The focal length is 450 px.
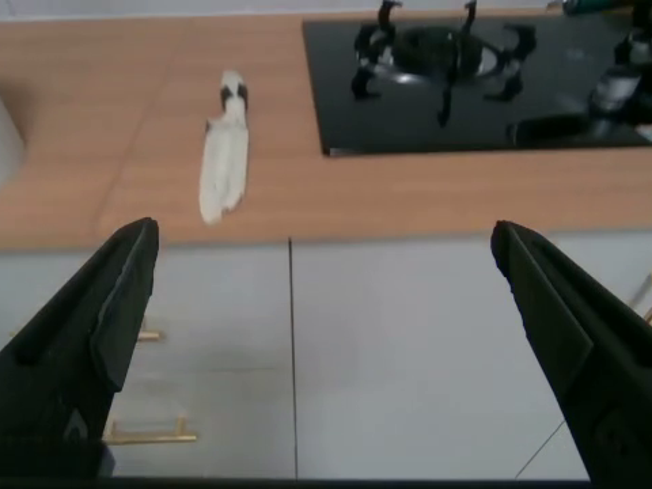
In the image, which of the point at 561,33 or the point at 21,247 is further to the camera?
the point at 561,33

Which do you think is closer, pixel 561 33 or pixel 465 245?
pixel 465 245

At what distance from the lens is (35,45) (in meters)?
0.61

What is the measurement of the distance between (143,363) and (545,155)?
0.50 m

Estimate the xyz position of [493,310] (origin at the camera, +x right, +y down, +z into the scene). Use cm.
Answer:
(19.4, 7.7, 52.8)

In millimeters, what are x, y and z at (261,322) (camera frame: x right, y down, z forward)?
(-74, 88, 497)

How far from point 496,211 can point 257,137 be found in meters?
0.23

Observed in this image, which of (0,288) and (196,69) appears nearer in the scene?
(0,288)

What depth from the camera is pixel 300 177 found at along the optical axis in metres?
0.40

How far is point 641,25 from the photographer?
2.232ft

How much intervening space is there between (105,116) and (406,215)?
13.33 inches

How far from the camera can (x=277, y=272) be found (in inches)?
16.99

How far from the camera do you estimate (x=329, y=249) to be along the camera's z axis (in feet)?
1.35

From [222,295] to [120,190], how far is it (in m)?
0.15

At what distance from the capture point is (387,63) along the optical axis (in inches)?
22.51

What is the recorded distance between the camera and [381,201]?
38.2 cm

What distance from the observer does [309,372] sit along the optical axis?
60.2cm

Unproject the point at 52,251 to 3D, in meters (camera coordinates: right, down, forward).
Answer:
(-0.239, 0.007, 0.369)

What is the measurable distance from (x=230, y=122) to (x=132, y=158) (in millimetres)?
99

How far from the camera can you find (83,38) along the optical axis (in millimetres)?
630

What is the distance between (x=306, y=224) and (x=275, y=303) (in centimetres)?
13.7
